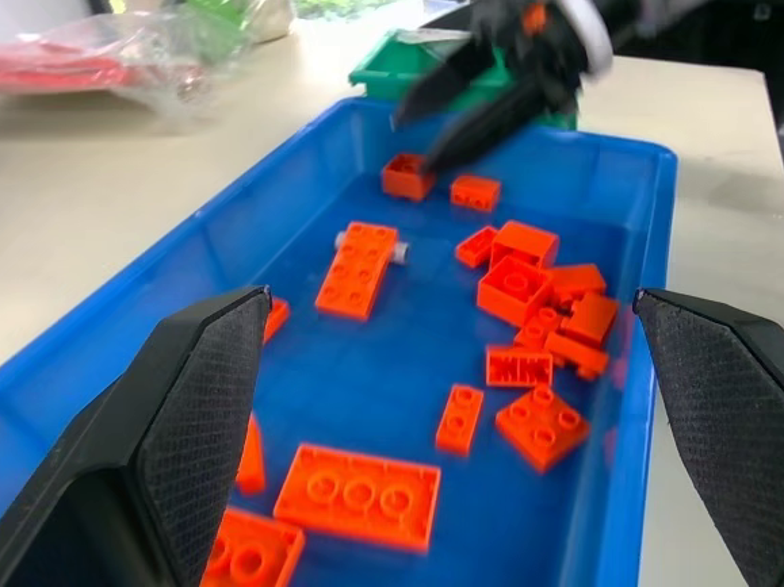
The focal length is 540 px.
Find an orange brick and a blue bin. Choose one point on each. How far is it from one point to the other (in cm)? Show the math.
Orange brick: at (364, 498), depth: about 20.2 cm
Blue bin: at (360, 387), depth: about 25.3 cm
Difference across the image: about 3.1 cm
Depth difference = 25.3 - 20.2 = 5.1 cm
Straight-line distance = sqrt(difference across the image^2 + depth difference^2) = sqrt(3.1^2 + 5.1^2) = 6.0 cm
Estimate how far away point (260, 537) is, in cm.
19.0
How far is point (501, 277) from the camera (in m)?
0.288
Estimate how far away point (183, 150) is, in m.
0.473
